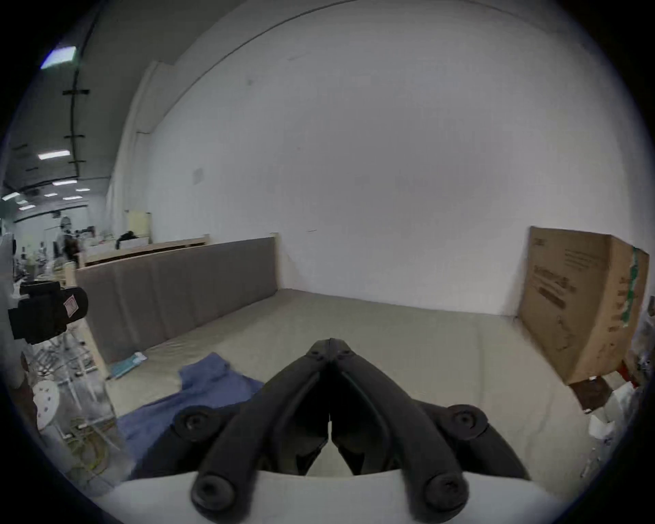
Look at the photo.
The extra depth of point (494, 224) over point (169, 332) is 13.0 cm.
Between point (201, 188) and point (449, 139), the one lying at greater depth is point (201, 188).
Looking through the camera, point (173, 214) is about 197.4 cm away.
The depth of point (482, 202) is 73.6 cm.
From the viewpoint of this photo, point (402, 232) is 94.8 cm away.
Between point (449, 139) and point (201, 188), the distance is 209.1 cm.
